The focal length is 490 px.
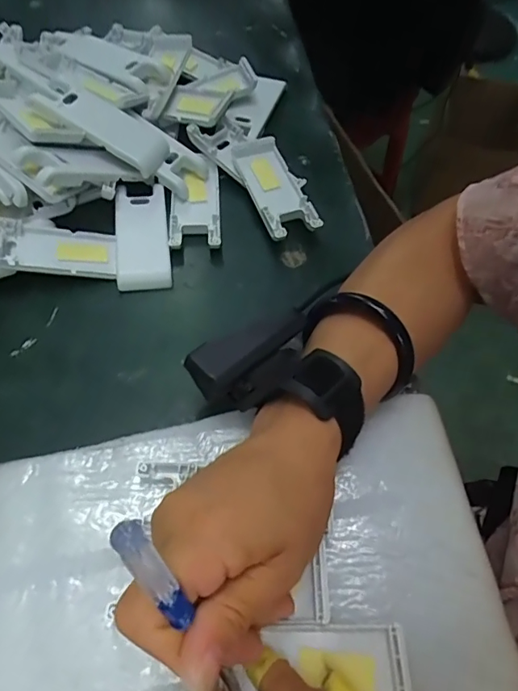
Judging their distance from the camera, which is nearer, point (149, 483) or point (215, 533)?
point (215, 533)

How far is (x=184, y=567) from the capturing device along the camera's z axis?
0.591 feet

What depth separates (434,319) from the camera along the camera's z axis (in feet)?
1.035

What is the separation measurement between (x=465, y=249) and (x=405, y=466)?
13.3cm

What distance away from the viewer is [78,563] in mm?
252

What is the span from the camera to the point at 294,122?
16.98 inches

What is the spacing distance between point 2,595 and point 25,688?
0.139 ft

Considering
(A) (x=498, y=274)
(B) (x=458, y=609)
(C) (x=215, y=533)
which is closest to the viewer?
(C) (x=215, y=533)

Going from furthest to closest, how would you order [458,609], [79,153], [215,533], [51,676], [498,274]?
[79,153], [498,274], [458,609], [51,676], [215,533]

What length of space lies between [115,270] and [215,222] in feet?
0.278

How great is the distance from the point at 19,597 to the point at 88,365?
0.139 metres

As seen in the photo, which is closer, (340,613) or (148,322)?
(340,613)

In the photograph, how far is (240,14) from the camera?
593 mm

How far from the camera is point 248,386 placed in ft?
0.887

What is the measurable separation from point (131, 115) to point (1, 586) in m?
0.340

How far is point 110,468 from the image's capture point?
10.84 inches

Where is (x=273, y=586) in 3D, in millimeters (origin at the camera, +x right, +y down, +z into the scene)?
(6, 95, 195)

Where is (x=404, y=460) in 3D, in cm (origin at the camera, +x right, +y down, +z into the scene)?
(8.7, 6.9, 29.6)

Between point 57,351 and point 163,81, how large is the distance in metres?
0.265

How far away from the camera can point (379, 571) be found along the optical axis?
0.845 feet

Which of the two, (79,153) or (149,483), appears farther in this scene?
(79,153)

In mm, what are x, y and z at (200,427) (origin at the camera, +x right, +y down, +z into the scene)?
(-35, 48, 292)

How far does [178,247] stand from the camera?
0.370 meters
